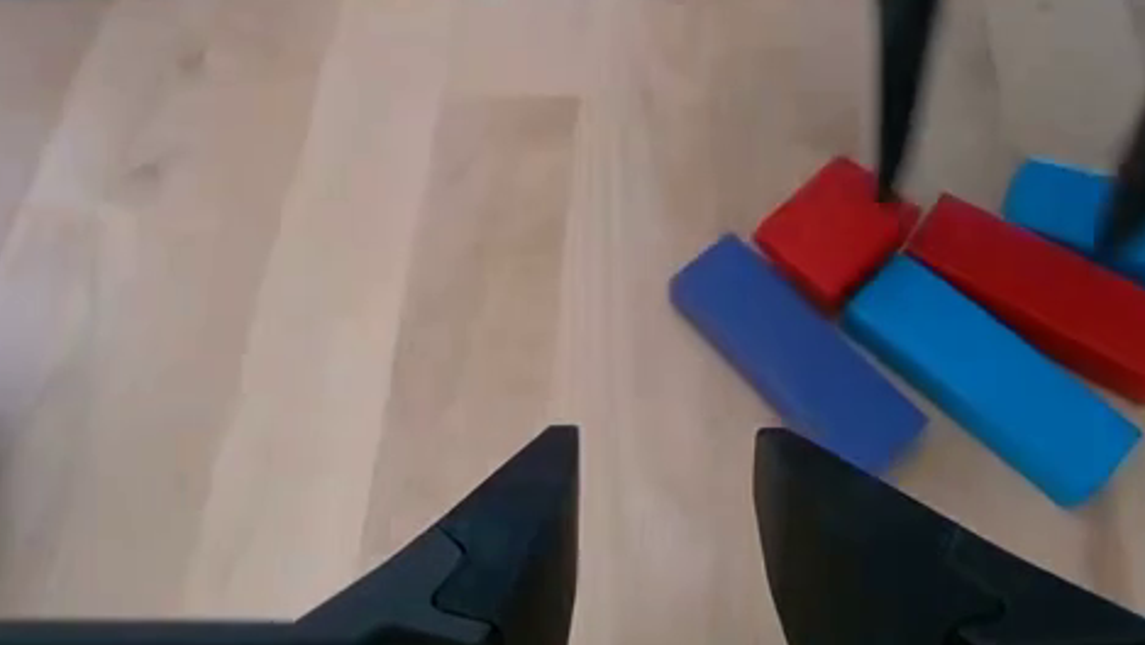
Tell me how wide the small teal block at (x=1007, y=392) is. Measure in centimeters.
Close to 2.7 centimeters.
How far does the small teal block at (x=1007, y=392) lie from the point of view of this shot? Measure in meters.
0.203 meters, roughly.
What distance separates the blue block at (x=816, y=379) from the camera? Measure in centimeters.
It's about 20.8 centimeters away.
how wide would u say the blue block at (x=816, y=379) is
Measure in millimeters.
27 millimeters
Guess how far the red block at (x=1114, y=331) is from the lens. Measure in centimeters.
Somewhere near 20.7 centimeters.
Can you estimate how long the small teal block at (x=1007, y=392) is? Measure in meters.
About 0.074 meters, I think.
